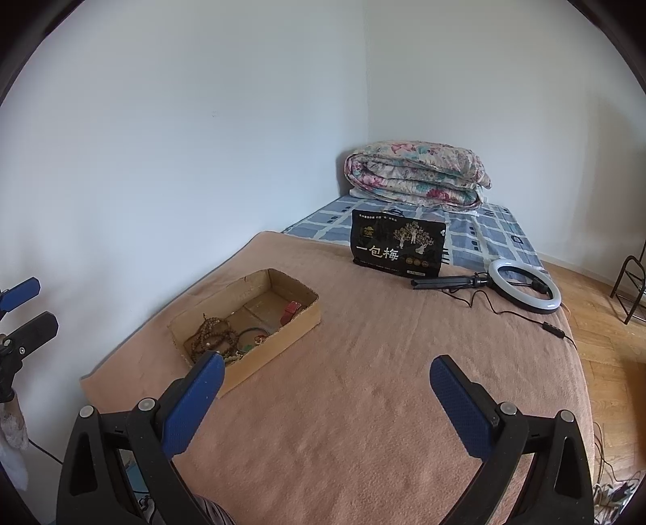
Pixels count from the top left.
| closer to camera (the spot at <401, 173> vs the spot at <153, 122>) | The spot at <153, 122> |
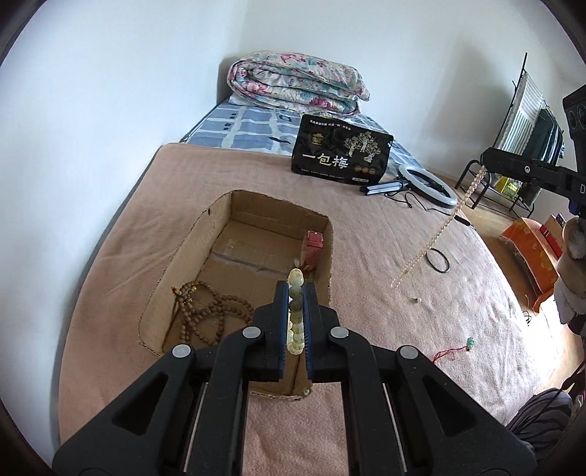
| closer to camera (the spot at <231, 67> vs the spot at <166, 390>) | The spot at <166, 390> |
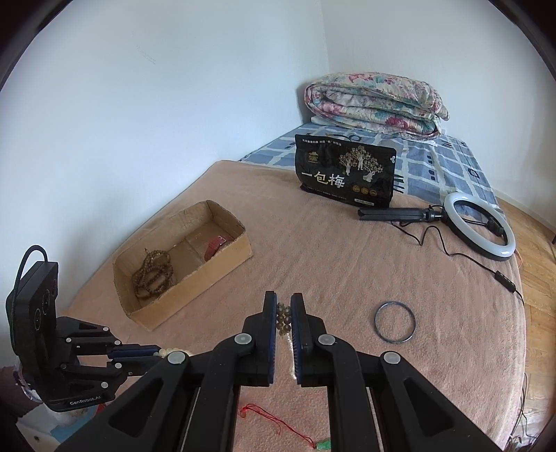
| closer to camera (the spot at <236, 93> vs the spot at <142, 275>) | The spot at <142, 275> |
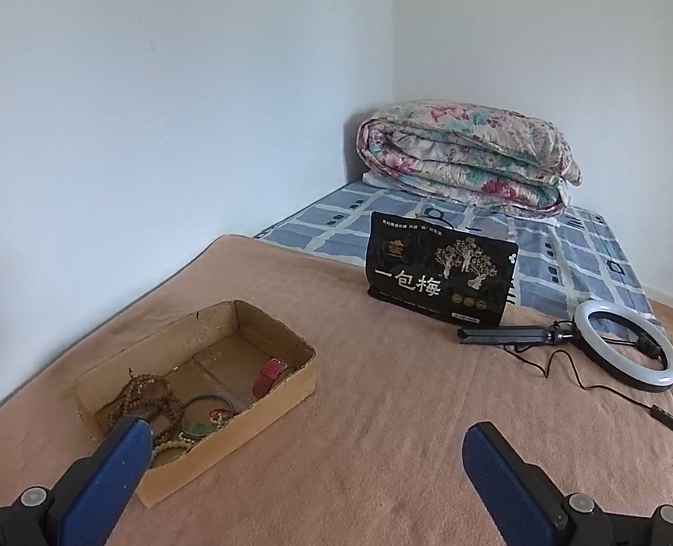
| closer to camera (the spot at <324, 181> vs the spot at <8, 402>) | The spot at <8, 402> |
